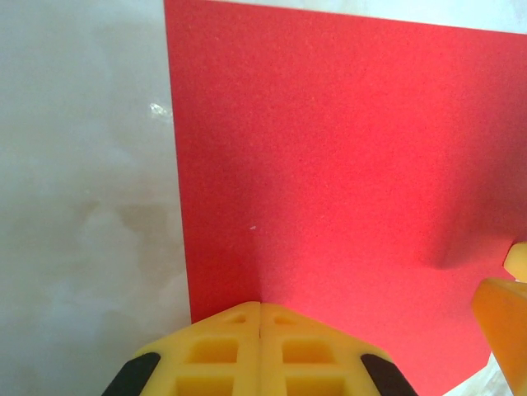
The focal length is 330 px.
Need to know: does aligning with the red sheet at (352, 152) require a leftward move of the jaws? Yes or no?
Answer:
no
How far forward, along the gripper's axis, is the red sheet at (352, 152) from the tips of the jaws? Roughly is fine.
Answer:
around 0.02 meters
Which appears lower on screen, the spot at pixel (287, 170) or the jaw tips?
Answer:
the jaw tips
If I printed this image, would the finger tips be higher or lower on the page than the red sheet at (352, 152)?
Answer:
lower
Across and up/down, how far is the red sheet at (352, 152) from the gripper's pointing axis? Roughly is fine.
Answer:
right 0.03 meters, up 0.04 meters
